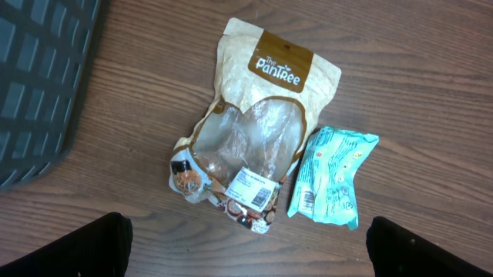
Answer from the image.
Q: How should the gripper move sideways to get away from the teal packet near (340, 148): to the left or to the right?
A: Left.
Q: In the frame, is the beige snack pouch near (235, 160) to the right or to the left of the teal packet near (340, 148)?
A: Left.
